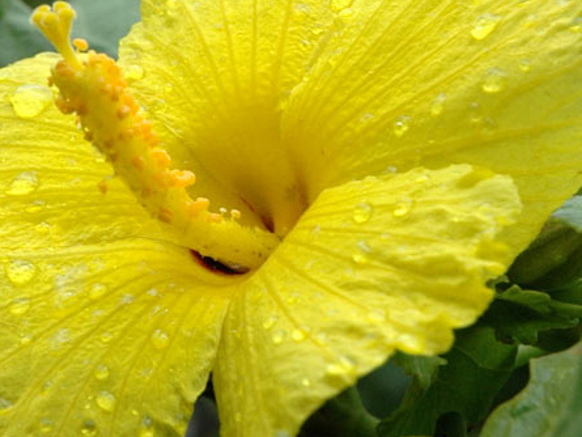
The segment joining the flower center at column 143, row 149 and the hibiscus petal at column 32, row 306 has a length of 2.6cm.
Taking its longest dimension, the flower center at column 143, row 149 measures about 4.5cm.
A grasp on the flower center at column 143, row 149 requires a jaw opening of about 0.7cm.
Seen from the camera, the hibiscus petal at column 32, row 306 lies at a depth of 27.3cm.
